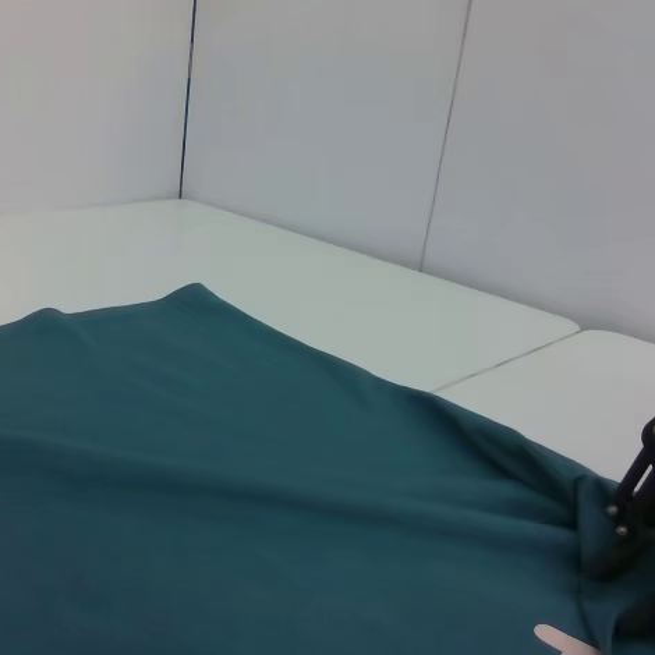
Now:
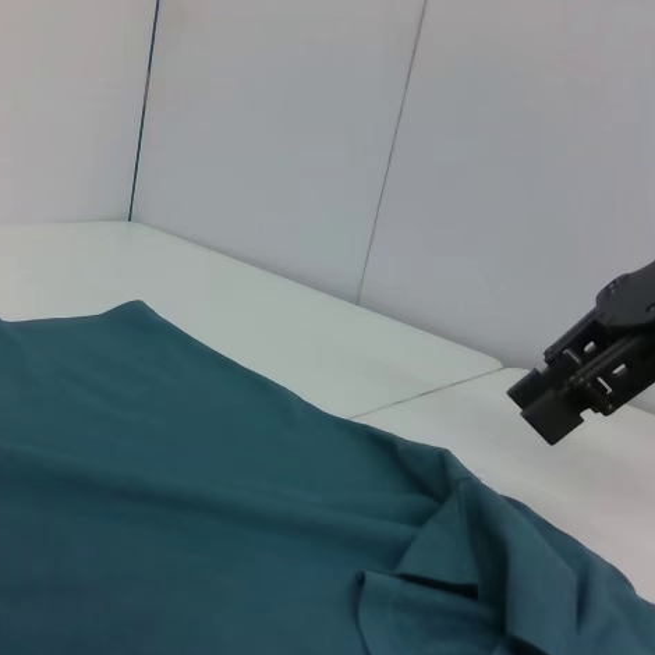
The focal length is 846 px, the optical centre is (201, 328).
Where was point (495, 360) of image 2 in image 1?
[572, 322]
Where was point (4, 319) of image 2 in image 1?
[64, 311]
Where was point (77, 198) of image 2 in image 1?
[126, 179]
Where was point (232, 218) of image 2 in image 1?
[285, 189]
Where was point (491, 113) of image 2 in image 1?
[556, 63]
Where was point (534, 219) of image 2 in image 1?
[608, 172]
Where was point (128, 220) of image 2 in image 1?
[179, 198]
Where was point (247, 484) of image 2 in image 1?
[325, 473]
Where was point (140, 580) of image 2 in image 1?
[225, 583]
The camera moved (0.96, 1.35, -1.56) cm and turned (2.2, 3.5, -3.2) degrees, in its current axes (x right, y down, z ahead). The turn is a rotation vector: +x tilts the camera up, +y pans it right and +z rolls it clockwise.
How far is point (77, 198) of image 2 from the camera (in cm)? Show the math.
Same point in image 1: (126, 179)
Lens distortion: small
Without the rotation = (126, 179) rotated by (-2.2, -3.5, 3.2) degrees = (82, 206)
Shift in y = 206 - 198 = 8 px, too small to triangulate
Estimated depth ≈ 114.7 cm
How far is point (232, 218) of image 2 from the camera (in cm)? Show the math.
Same point in image 1: (285, 189)
Lens distortion: small
Without the rotation = (285, 189) rotated by (-2.2, -3.5, 3.2) degrees = (239, 226)
Shift in y = 226 - 218 = 8 px, too small to triangulate
Estimated depth ≈ 110.7 cm
